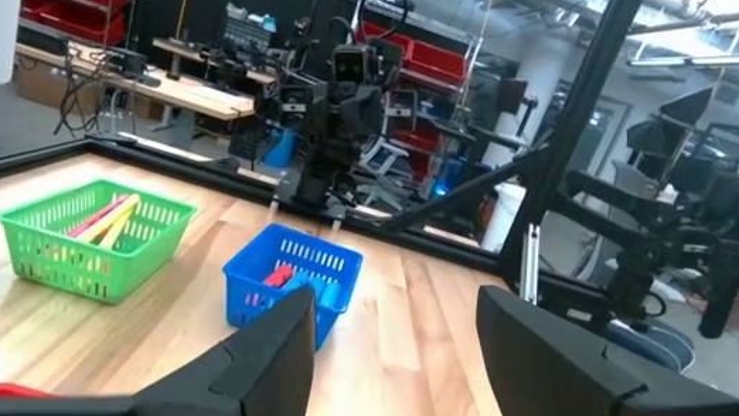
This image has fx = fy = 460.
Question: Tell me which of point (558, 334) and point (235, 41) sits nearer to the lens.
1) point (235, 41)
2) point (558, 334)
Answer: 2

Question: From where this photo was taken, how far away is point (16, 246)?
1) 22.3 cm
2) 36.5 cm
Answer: 2

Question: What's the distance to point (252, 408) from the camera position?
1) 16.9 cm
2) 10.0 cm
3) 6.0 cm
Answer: 3

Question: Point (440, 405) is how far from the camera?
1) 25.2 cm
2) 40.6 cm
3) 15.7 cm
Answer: 2

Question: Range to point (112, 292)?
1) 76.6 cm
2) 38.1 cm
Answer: 2

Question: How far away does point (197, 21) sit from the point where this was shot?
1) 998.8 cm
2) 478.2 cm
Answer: 2

